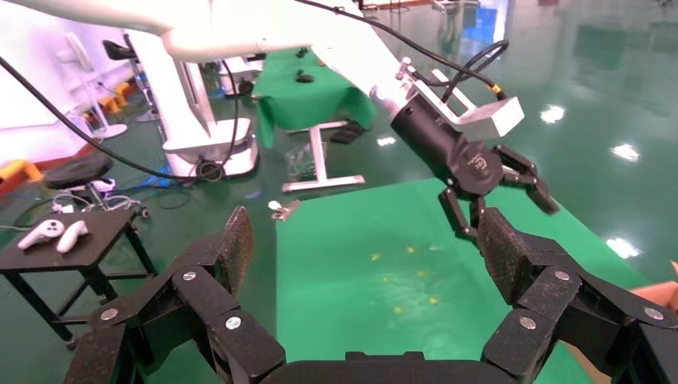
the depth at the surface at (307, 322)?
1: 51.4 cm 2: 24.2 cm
1
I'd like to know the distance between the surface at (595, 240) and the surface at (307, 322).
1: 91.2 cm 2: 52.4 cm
2
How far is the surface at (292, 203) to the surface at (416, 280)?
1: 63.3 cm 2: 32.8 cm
2
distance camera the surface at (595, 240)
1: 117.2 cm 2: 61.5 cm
2
